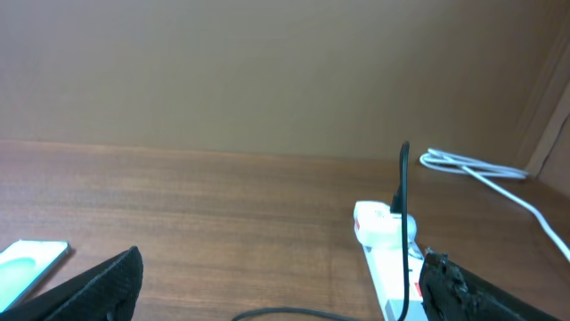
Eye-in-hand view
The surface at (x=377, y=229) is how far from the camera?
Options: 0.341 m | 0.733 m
0.341 m
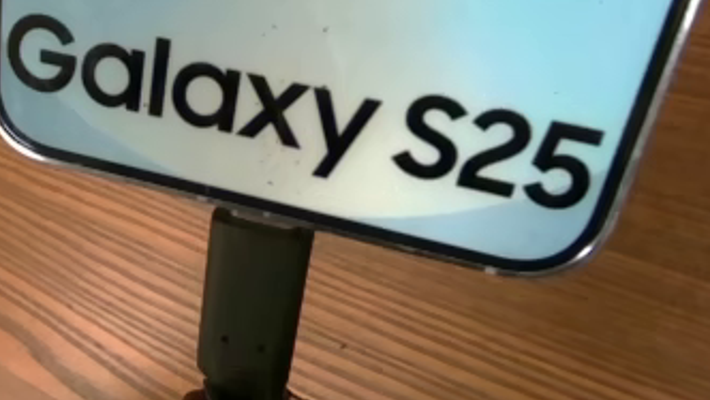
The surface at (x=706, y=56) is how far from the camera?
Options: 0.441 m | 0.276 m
0.276 m
